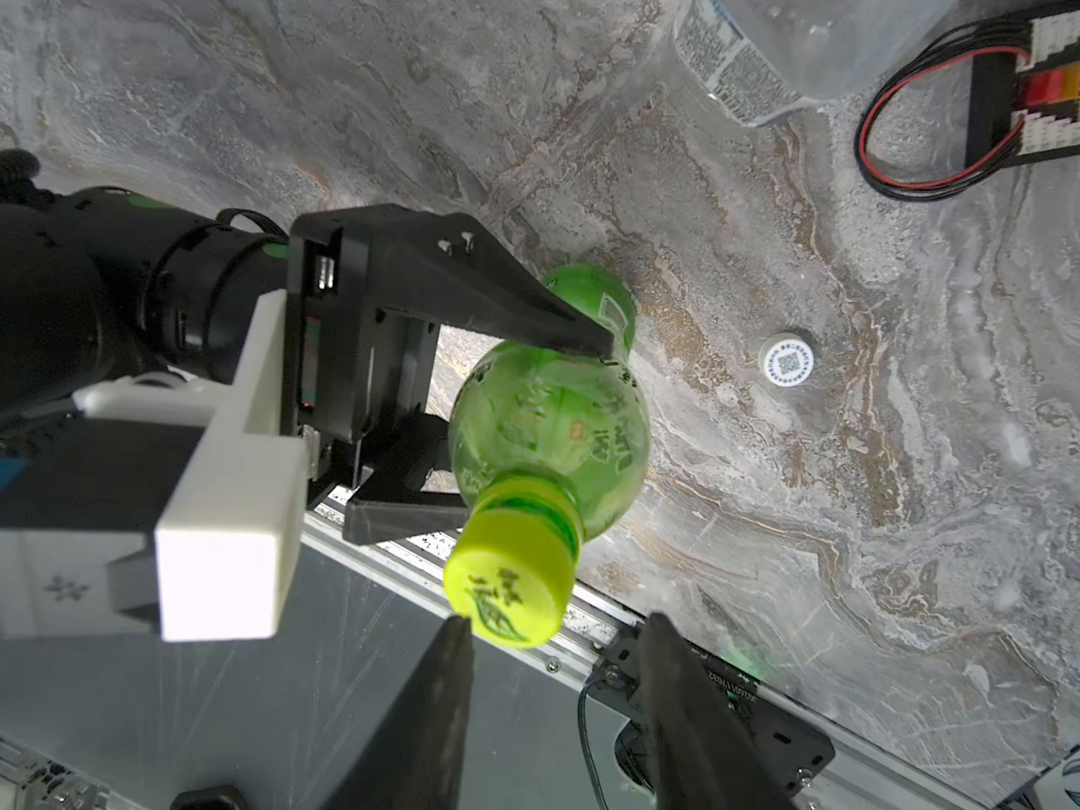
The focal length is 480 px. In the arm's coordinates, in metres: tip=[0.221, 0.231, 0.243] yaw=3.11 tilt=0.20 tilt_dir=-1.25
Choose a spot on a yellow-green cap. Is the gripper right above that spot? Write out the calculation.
Yellow-green cap: at (507, 581)
Spot straight below the gripper: (566, 604)
Gap right in the image: about -0.012 m
Gap up in the image: about 0.005 m
Image right, in the arm's axes = (cos(yaw), sin(yaw)) = (cos(3.11), sin(3.11)) = (-1.000, 0.032)
Image up, in the arm's axes = (-sin(yaw), cos(yaw)) = (-0.032, -1.000)
Move = gap right * image right + gap up * image up = -0.012 * (-1.000, 0.032) + 0.005 * (-0.032, -1.000) = (0.012, -0.005) m
New position = tip + move = (0.221, 0.231) + (0.012, -0.005) = (0.233, 0.226) m
Length of the move = sqrt(0.012^2 + (-0.005)^2) = 0.013 m
Lined up (within 0.02 m)? 0.013 < 0.02, so yes
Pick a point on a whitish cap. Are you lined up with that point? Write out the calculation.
Whitish cap: at (787, 360)
Spot straight below the gripper: (566, 604)
Gap right in the image: about 0.125 m
Gap up in the image: about -0.003 m
Image right, in the arm's axes = (cos(yaw), sin(yaw)) = (cos(3.11), sin(3.11)) = (-1.000, 0.032)
Image up, in the arm's axes = (-sin(yaw), cos(yaw)) = (-0.032, -1.000)
Move = gap right * image right + gap up * image up = 0.125 * (-1.000, 0.032) + (-0.003) * (-0.032, -1.000) = (-0.125, 0.007) m
New position = tip + move = (0.221, 0.231) + (-0.125, 0.007) = (0.096, 0.238) m
Length of the move = sqrt((-0.125)^2 + 0.007^2) = 0.125 m
Lined up (within 0.02 m)? 0.125 >= 0.02, so no
